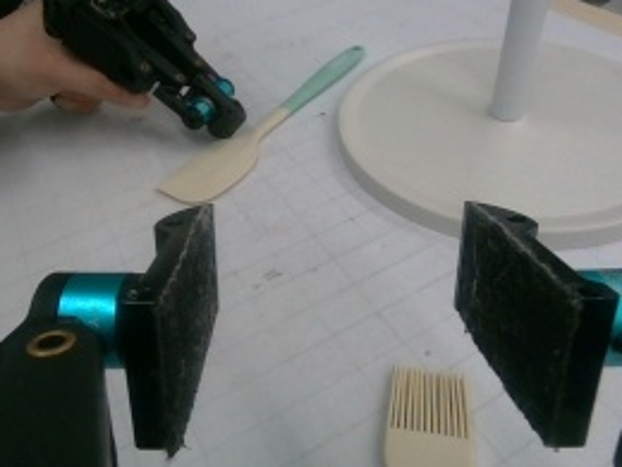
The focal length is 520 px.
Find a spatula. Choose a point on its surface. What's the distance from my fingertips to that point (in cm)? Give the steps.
Where the fingertips would meet: pixel (326, 254), depth: about 11.2 cm
Spatula: pixel (427, 441), depth: about 18.8 cm
Forward = object depth - fingertip depth = 18.8 - 11.2 = 7.6 cm
Right of the fingertips: about 4.2 cm
Down from the fingertips: about 7.2 cm
Total distance = sqrt(forward^2 + right^2 + down^2) = sqrt(7.6^2 + 4.2^2 + 7.2^2) = 11.3 cm
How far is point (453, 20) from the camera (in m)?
0.447
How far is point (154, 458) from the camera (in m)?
0.200
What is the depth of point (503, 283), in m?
0.089
